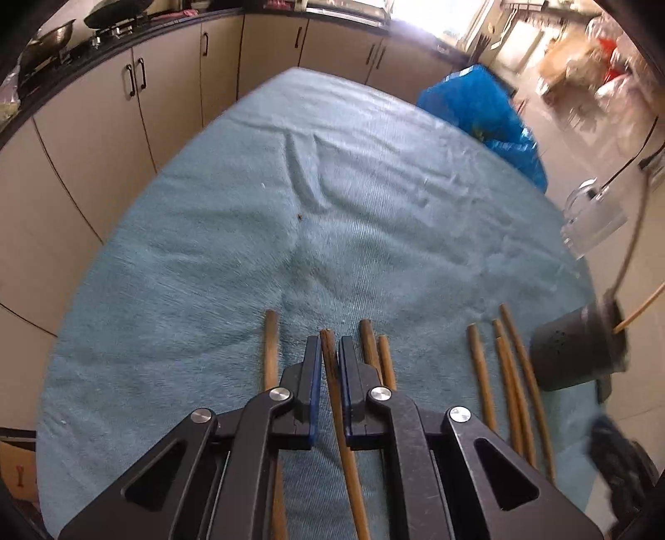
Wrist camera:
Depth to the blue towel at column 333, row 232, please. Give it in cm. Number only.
18.9
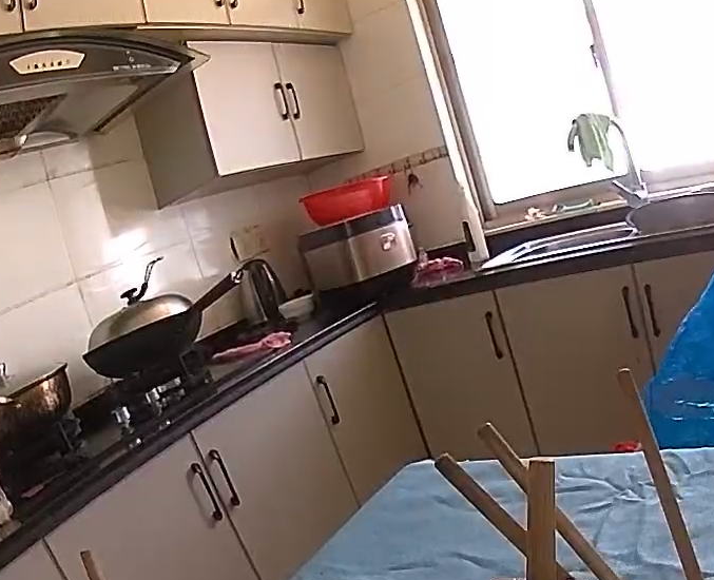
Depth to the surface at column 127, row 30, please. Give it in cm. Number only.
151.7
